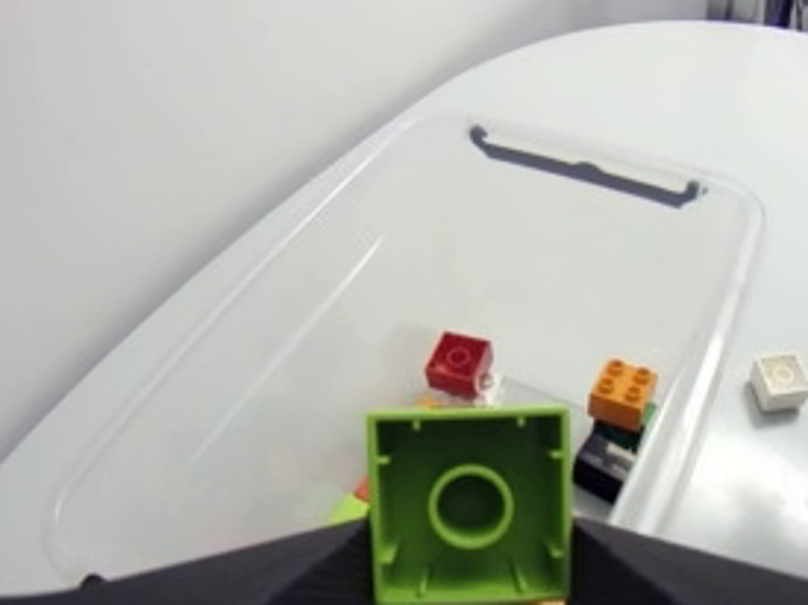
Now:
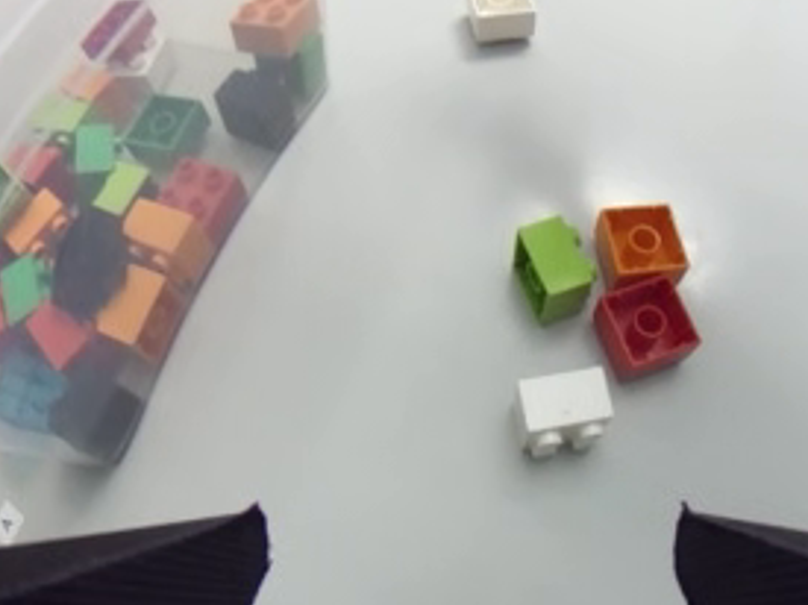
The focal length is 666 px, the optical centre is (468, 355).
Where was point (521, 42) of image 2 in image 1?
[794, 411]
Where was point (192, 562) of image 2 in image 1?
on the gripper
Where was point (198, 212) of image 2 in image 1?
hidden
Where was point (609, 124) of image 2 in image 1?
out of view
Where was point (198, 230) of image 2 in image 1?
hidden
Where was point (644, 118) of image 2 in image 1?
out of view
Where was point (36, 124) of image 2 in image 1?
hidden
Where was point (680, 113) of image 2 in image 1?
out of view
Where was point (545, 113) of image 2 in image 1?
out of view
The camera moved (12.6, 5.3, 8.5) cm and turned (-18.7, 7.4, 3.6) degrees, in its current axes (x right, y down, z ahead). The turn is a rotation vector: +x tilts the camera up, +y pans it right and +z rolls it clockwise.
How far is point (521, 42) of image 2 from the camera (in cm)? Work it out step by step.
Match in image 1: (794, 411)
Lens distortion: too large to triangulate
Estimated depth: about 33.3 cm
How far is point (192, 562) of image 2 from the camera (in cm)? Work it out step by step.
Match in image 1: it moves with the camera, so can't triangulate
Estimated depth: about 8.0 cm
